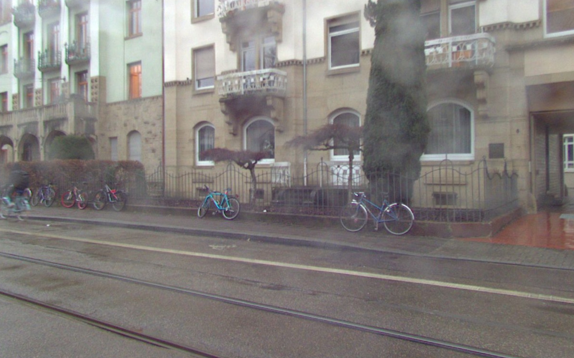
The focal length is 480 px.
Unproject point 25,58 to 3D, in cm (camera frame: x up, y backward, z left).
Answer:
(803, -3120, 1800)

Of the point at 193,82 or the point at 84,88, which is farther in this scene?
the point at 84,88

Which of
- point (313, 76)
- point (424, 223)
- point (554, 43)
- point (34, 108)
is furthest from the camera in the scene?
point (34, 108)

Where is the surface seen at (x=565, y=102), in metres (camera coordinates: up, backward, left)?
(2.32, -15.34, -8.48)

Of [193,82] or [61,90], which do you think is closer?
[193,82]

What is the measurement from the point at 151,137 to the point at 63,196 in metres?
7.05

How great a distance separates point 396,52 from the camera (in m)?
11.8

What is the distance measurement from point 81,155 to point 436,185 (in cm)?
1510

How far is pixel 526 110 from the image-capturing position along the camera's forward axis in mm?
15104

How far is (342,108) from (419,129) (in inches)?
289

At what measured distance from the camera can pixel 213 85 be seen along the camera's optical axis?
22.2m

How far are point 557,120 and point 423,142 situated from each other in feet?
33.9

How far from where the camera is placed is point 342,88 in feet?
61.3

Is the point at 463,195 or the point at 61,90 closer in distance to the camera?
the point at 463,195

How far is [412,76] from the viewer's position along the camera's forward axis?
38.3 feet

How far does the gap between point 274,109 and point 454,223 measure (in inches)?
401

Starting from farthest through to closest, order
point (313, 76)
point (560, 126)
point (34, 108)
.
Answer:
point (34, 108) > point (560, 126) > point (313, 76)

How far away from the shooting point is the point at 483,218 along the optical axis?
11.7 meters

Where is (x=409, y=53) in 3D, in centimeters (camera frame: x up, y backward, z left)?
(296, -1173, -293)

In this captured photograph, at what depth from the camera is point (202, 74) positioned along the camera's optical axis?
2290 centimetres

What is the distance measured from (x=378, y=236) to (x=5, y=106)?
33.3m

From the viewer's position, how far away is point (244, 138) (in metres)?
21.1

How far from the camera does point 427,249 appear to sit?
981 cm
